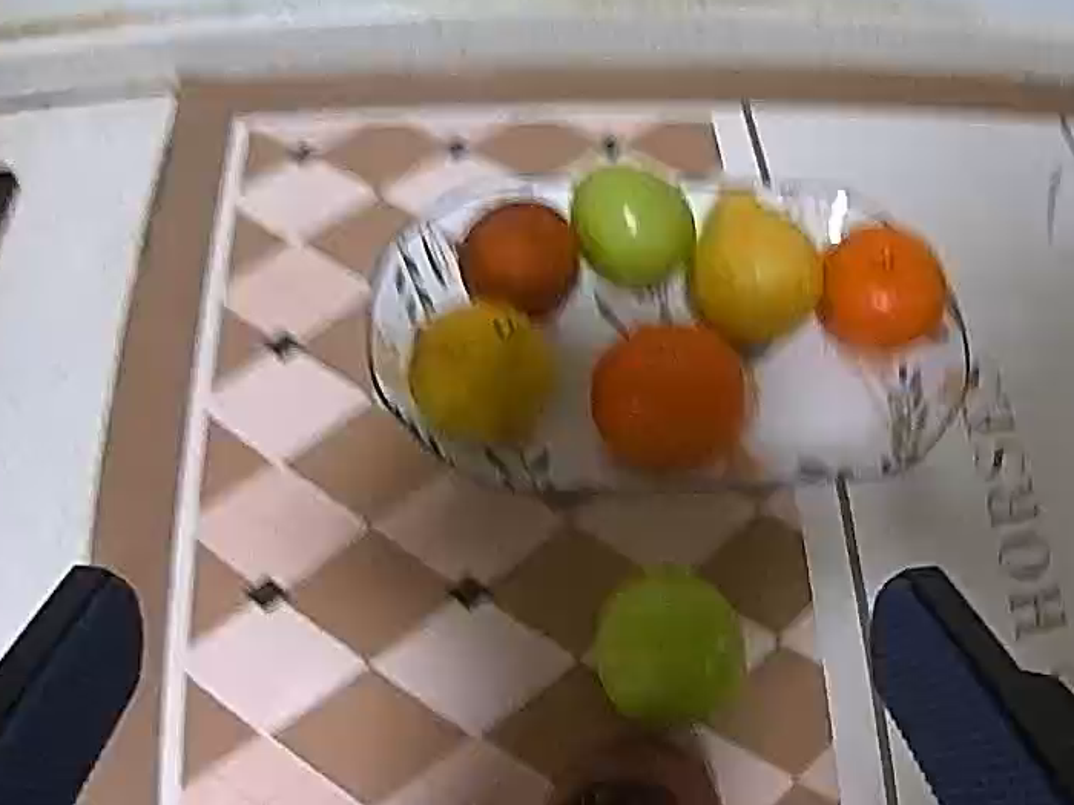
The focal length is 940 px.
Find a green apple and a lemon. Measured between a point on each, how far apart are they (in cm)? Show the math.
Green apple: pixel (634, 223), depth ≈ 41.3 cm
Lemon: pixel (480, 367), depth ≈ 36.6 cm
Offset in the image plane ≈ 9.0 cm
Depth offset = 41.3 − 36.6 = 4.7 cm
Total distance = √(offset in the image plane² + depth offset²) = √(9.0² + 4.7²) = 10.2 cm
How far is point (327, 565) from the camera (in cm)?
38.3
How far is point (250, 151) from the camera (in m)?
0.508
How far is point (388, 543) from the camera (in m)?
0.389
